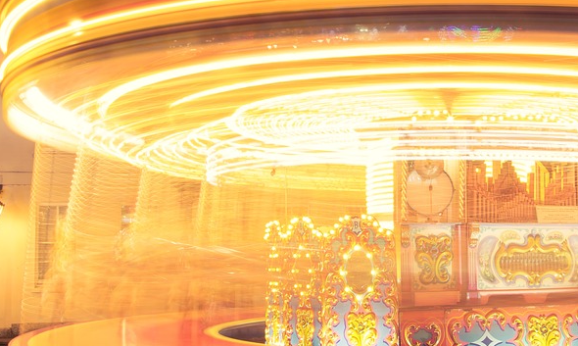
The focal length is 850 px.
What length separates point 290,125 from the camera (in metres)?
9.78

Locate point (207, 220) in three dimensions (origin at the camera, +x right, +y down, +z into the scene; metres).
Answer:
(-1.63, 0.96, 17.71)

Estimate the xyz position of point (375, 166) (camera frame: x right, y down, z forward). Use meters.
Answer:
(0.96, -0.08, 9.31)

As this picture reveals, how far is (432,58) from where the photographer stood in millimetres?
6079

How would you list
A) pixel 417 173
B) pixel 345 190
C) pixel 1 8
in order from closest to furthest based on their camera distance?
pixel 1 8, pixel 417 173, pixel 345 190

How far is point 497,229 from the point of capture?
763 centimetres

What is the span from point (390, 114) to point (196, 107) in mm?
2093

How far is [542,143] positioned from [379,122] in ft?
5.50

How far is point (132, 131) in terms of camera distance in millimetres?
9780

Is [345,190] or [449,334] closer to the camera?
[449,334]

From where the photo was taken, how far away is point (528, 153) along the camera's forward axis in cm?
841

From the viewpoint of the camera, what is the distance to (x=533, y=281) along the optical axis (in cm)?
769

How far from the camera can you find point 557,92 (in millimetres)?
7241

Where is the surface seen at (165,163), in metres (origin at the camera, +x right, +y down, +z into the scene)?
(-1.78, -0.14, 12.82)

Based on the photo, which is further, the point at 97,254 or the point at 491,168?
the point at 97,254

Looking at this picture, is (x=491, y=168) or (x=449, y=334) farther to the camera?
(x=491, y=168)

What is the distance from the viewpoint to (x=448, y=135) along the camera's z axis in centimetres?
799

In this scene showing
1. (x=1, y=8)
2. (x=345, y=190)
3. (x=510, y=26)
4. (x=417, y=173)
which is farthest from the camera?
(x=345, y=190)

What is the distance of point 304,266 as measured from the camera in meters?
8.06

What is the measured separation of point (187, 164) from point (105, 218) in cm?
540

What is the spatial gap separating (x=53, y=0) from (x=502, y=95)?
394 cm

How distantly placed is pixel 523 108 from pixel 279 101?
2.64 metres

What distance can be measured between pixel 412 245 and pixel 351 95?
4.87ft
